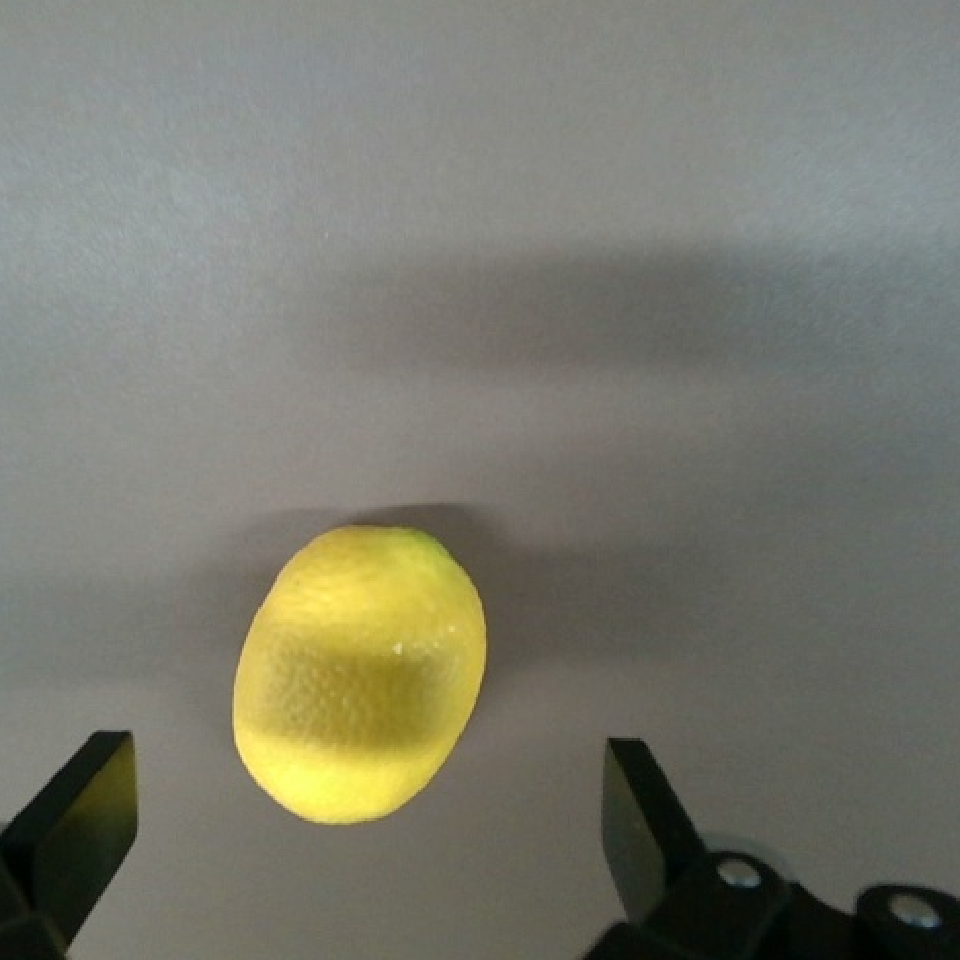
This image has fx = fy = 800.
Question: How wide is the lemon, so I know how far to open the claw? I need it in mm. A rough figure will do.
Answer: 58 millimeters

